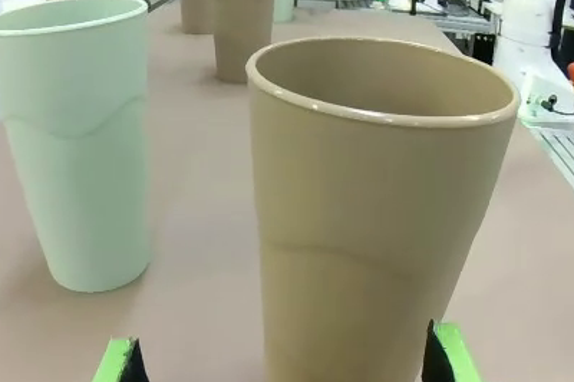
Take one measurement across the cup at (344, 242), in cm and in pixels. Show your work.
Actual size: about 7.1 cm
Endpoints: (260, 247), (475, 235)
Apparent size = sqrt((475 - 260)^2 + (247 - 235)^2) = 215 px
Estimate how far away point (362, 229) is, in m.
0.140
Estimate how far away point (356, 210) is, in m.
0.138
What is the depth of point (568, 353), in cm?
24.8
